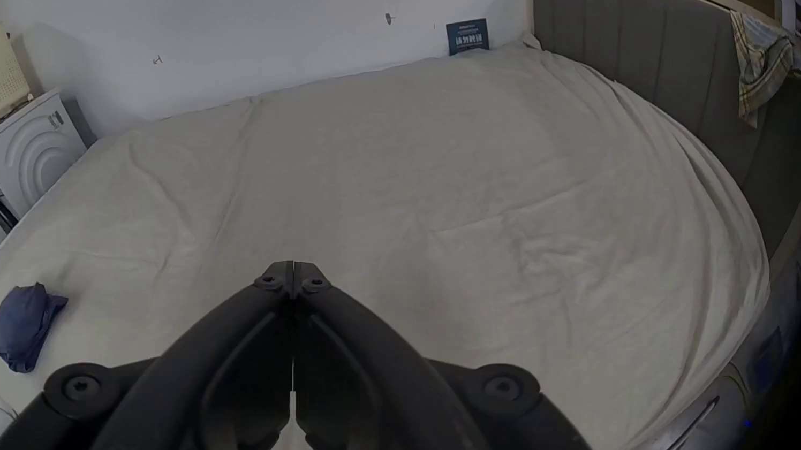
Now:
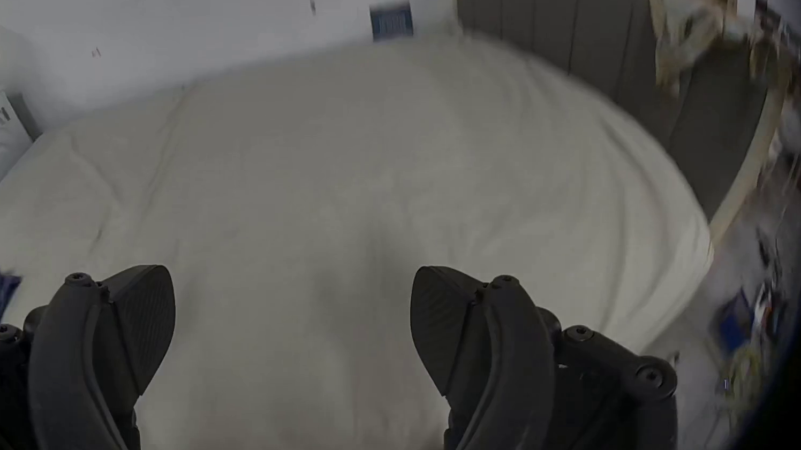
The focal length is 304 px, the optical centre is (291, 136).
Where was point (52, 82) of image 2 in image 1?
[109, 88]
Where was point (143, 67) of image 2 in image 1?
[206, 77]
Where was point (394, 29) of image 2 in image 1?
[471, 45]
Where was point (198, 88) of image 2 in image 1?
[270, 103]
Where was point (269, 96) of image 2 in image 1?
[353, 116]
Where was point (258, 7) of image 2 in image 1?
[331, 19]
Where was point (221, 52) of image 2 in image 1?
[290, 65]
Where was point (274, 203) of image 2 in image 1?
[376, 241]
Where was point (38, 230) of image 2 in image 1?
[91, 247]
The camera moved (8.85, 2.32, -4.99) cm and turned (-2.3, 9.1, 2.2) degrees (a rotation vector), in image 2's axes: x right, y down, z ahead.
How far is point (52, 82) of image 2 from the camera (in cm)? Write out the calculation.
Match in image 1: (109, 88)
Lens distortion: too large to triangulate
Estimated depth: about 122.6 cm
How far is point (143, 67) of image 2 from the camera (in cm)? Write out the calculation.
Match in image 1: (206, 77)
Lens distortion: too large to triangulate
Estimated depth: about 122.8 cm
